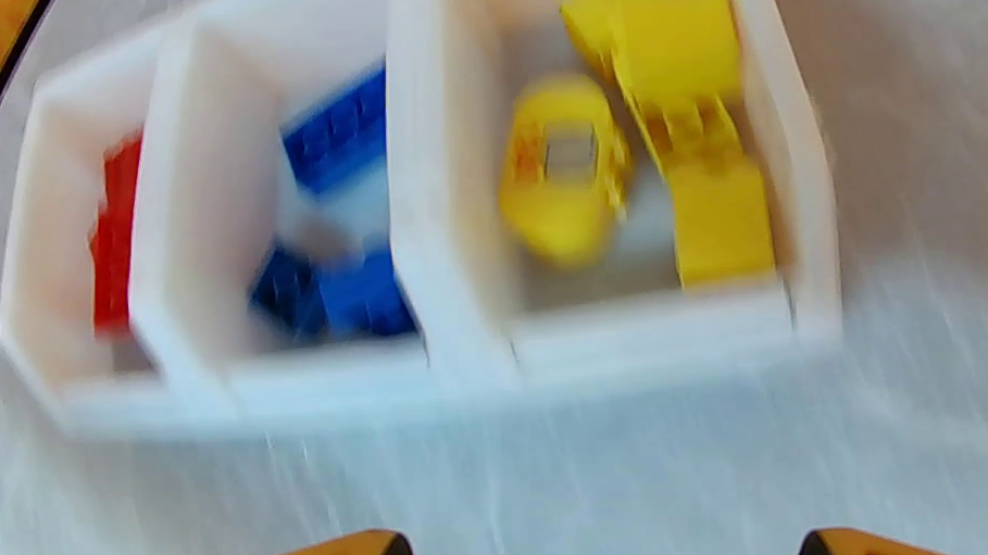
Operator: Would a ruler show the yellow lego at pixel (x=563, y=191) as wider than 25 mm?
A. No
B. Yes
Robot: B.
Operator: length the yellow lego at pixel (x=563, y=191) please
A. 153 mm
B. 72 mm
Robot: B.
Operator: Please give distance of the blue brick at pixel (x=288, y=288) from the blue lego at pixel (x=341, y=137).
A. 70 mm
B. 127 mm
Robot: A.
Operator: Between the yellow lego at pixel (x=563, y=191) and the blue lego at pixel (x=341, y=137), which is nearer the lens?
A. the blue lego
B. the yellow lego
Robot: B.
